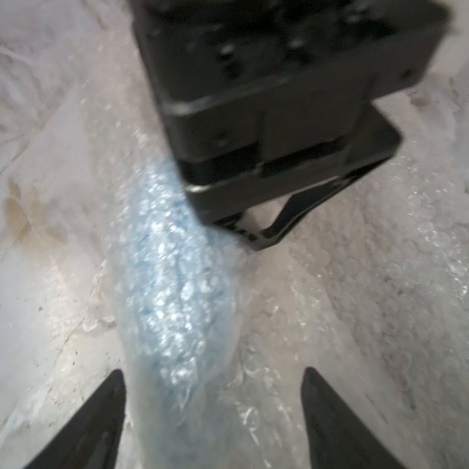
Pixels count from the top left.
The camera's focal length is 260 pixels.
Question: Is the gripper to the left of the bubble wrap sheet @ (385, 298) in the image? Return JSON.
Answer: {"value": true}

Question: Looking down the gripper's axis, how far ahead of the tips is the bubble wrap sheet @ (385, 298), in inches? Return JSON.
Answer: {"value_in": 2.8}

